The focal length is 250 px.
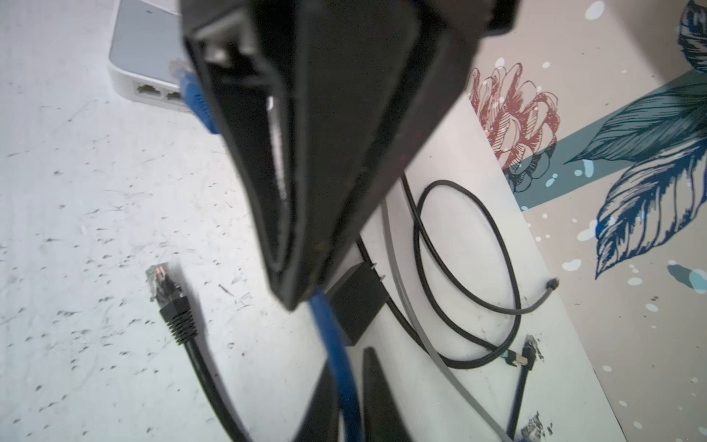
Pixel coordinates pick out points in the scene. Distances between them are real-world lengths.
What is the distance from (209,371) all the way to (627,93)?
24.40 inches

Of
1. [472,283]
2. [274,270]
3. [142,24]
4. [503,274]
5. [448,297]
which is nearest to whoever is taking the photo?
[274,270]

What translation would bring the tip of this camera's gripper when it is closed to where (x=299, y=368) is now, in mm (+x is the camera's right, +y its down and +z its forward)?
(-35, 47, 76)

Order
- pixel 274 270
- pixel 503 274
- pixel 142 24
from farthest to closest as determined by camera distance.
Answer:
pixel 503 274, pixel 142 24, pixel 274 270

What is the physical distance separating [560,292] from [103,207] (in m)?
0.631

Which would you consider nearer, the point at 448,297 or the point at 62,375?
the point at 62,375

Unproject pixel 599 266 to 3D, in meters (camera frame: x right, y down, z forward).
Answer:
(0.419, 0.079, 0.419)

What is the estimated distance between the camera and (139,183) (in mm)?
159

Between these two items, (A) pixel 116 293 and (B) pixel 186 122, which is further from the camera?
(B) pixel 186 122

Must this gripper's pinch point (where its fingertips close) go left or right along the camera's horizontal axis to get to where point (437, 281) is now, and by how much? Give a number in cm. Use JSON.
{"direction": "right", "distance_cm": 9.5}

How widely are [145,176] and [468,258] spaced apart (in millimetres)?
336

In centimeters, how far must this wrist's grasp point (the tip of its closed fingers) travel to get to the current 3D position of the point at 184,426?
11.0

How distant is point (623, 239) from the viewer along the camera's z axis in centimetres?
39.6

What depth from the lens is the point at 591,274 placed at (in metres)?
0.427

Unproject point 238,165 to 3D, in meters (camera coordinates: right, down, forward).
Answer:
(-0.034, -0.015, 0.075)

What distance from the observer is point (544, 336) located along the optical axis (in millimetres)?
353

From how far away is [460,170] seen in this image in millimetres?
391

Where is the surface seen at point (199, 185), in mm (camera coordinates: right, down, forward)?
(-109, -21, 178)

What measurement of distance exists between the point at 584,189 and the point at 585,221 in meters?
0.051

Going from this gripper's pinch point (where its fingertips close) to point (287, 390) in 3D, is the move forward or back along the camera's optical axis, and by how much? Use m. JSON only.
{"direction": "forward", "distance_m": 0.068}

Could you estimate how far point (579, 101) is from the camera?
424mm

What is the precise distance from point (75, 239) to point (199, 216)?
0.059 m

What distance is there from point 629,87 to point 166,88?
60.0cm

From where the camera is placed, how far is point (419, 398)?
212 mm

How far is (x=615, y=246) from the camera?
0.403 meters

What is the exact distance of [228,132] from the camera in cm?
7.2

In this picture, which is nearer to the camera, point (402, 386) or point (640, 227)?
point (402, 386)
